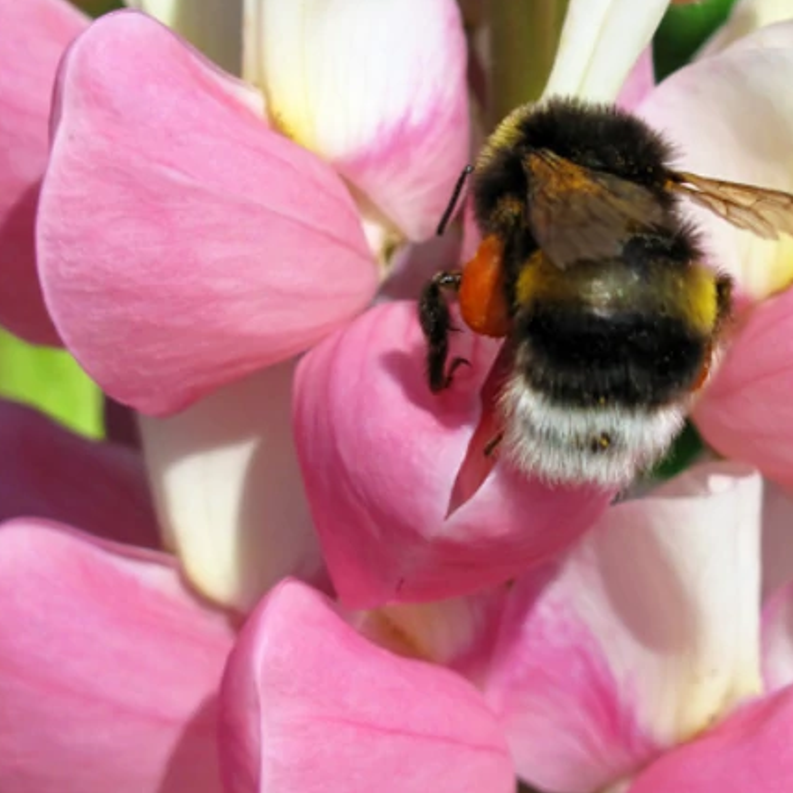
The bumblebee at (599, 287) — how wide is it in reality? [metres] around 0.012 m
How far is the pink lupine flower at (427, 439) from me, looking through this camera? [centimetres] around 13.2 cm
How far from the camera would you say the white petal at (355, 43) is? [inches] around 5.5 in
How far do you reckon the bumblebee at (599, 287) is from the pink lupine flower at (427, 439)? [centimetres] around 0.9 cm
